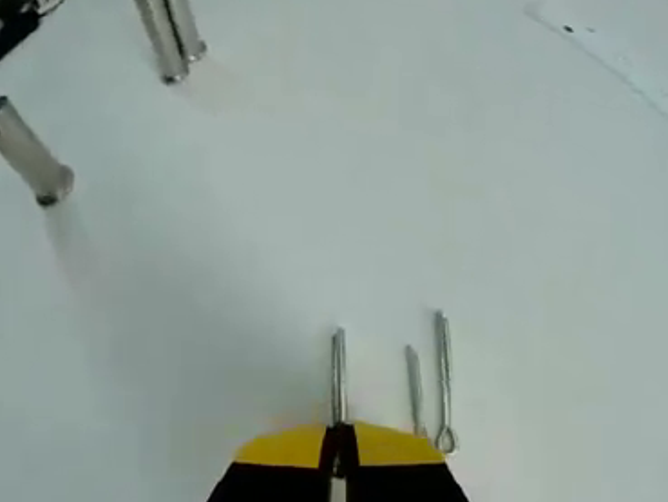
Report the depth value at pixel (312, 6). Roughly is fine.
About 23 centimetres.
Between pixel (236, 106) and pixel (312, 366), which is at greater depth?
Pixel (236, 106).
Relative to the camera, is pixel (516, 247) farther off than pixel (572, 408)?
Yes.
How far do you reckon pixel (516, 247) is from pixel (431, 151)? Roughly is fine.
About 6 centimetres.
how far away is pixel (431, 151) from the camera in this shot
Roughly is fine.
About 17 centimetres.
